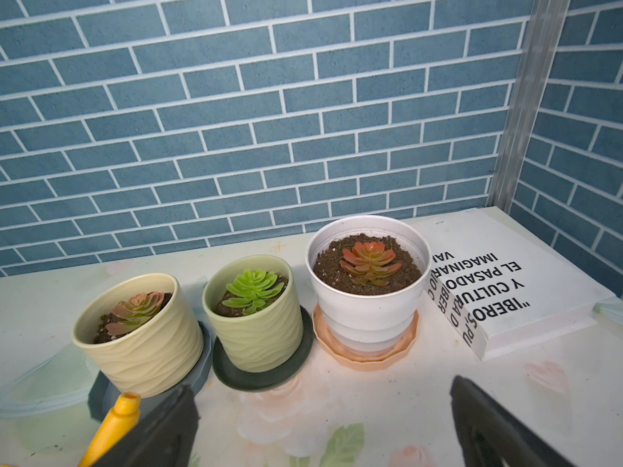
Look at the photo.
Does the camera see point (x=43, y=403) from a shorter distance than point (x=136, y=207)? (Y/N) Y
Taking 80 cm as the threshold, is point (x=138, y=55) beyond it from the camera? (Y/N) N
Say which is more distant from the camera: point (x=423, y=151) or point (x=280, y=299). point (x=423, y=151)
distance from camera to point (x=242, y=139)? Answer in cm. Number only. 51.1
I need to know if point (x=115, y=174) is closer than 39 cm to the camera. (Y/N) N
Tell me the distance between point (x=423, y=151) and point (x=242, y=139). Answer in cm. Number only. 36.2
